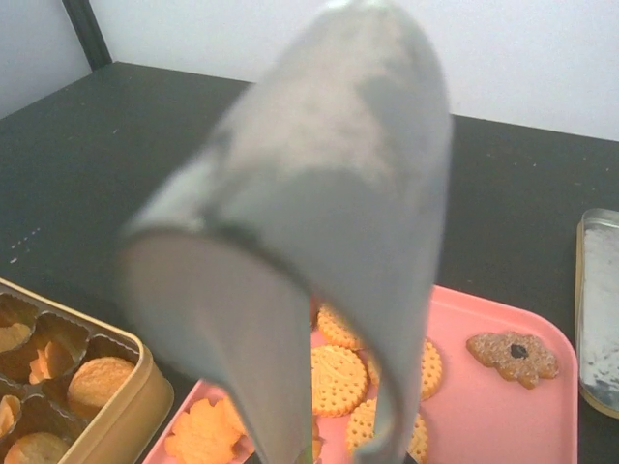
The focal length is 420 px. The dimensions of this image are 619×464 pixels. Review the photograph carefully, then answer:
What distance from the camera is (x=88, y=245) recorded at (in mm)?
392

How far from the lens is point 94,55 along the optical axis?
29.98 inches

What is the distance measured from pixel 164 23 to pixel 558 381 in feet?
2.347

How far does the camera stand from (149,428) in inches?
9.82

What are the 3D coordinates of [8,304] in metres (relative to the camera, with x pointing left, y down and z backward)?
(0.205, 0.050, -0.289)

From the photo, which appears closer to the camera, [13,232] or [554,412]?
[554,412]

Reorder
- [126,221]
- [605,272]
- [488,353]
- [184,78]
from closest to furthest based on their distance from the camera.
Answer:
[488,353]
[605,272]
[126,221]
[184,78]

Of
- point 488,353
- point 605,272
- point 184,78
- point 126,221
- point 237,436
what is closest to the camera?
point 237,436

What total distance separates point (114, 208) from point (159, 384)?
0.780 ft

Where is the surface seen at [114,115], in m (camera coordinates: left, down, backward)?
(0.269, -0.161, -0.586)

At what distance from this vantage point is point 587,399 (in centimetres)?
25.1

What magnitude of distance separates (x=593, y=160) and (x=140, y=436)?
48.7 cm

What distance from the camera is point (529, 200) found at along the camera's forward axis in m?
0.396

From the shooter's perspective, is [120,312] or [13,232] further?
[13,232]

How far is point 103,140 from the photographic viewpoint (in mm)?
535

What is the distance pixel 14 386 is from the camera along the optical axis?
0.242 metres

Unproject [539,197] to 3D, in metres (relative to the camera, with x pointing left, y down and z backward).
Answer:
(-0.224, -0.033, -0.399)

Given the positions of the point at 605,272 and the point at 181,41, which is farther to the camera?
the point at 181,41

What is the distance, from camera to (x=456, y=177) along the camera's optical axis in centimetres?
43.0

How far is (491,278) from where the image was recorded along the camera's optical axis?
0.329 meters

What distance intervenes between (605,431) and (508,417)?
0.056 m

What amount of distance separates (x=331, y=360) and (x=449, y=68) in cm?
41.6

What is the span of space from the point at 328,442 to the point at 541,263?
0.224 meters
